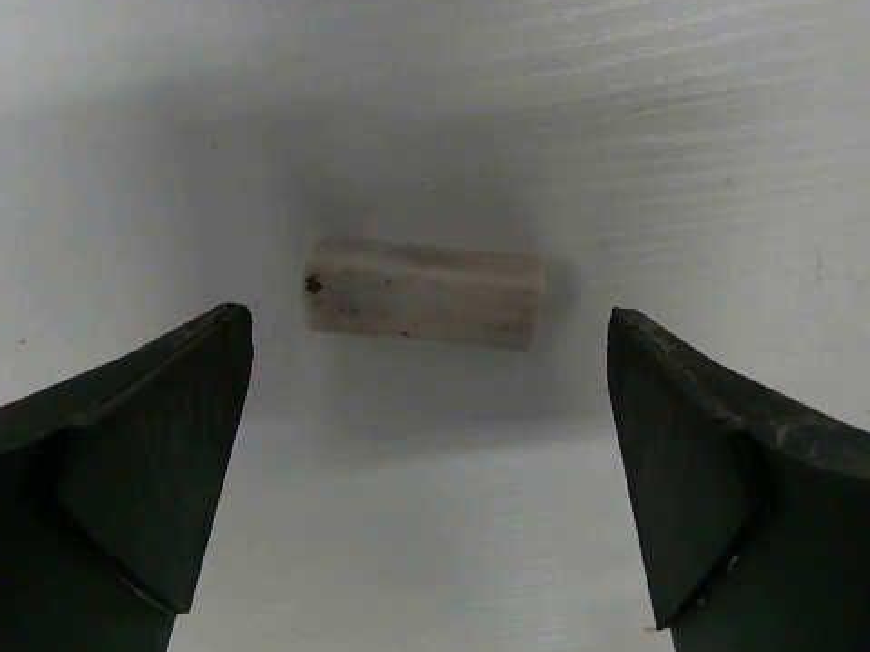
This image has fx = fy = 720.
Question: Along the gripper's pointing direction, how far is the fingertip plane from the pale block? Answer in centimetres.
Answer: 1.1 cm.

